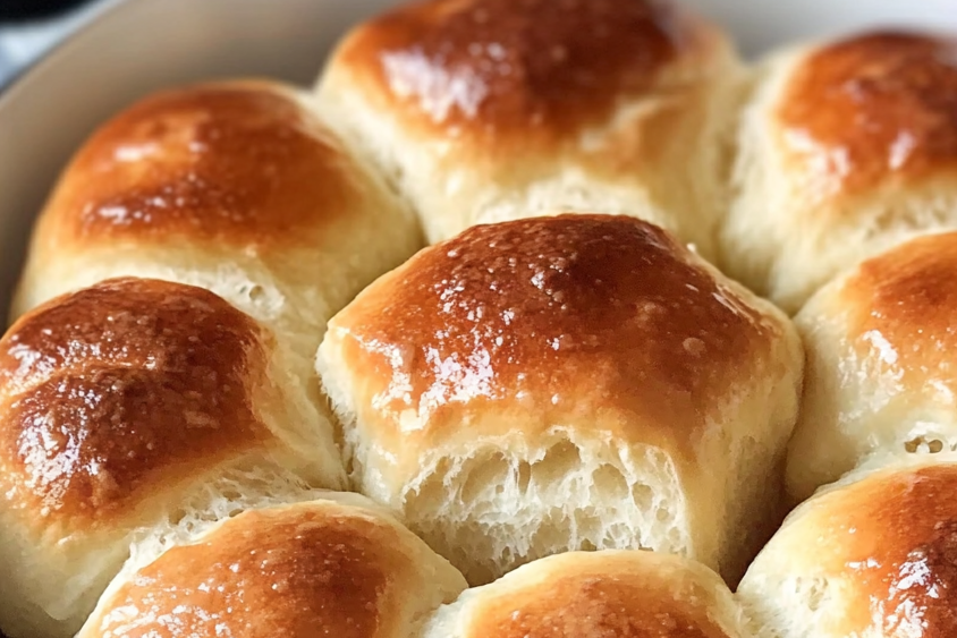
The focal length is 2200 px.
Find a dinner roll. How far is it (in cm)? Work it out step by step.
Location: (566, 396)
Edges: (319, 367), (792, 419)
Apparent size = √((792 - 319)² + (419 - 367)²) = 476 px
Physical size ≈ 8.0 cm
Distance from the camera = focal length · physical size / apparent size = 2200 · 8.0 / 476 = 37.0 cm
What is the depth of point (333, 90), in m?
0.453
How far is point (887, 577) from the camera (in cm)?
34.7
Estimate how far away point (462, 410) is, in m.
0.362
